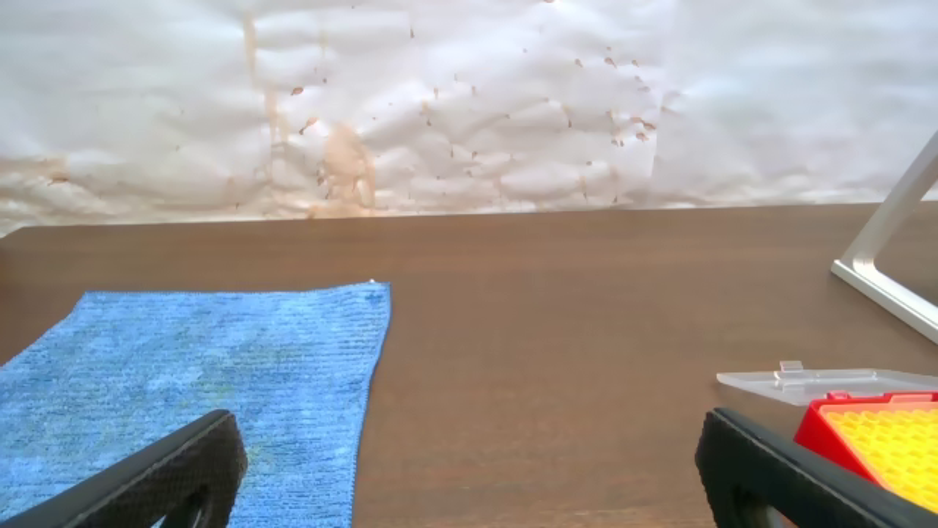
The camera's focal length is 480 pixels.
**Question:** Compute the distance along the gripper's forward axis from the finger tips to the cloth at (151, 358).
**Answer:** The approach-axis offset between the TCP and the cloth at (151, 358) is 8.5in.

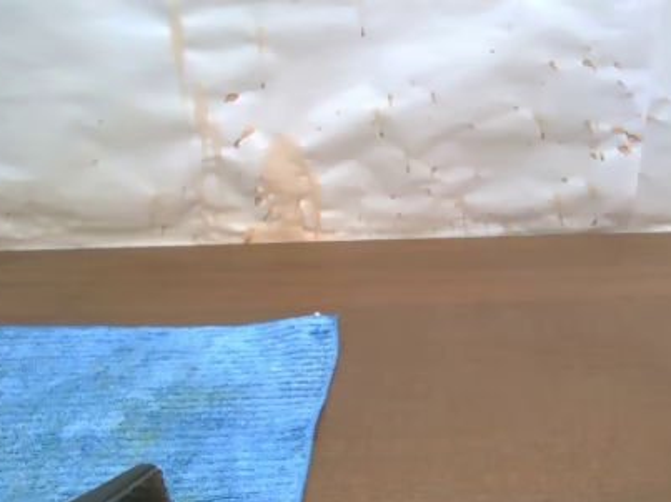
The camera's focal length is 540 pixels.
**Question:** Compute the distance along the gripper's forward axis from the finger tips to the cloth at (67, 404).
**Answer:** The approach-axis offset between the TCP and the cloth at (67, 404) is 8.4in.

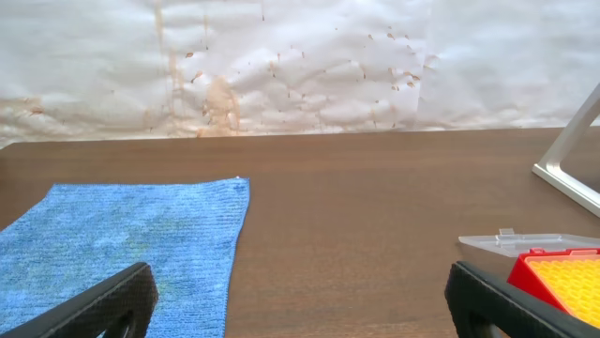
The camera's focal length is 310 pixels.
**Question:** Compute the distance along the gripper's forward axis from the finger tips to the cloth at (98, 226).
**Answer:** The approach-axis offset between the TCP and the cloth at (98, 226) is 8.6in.

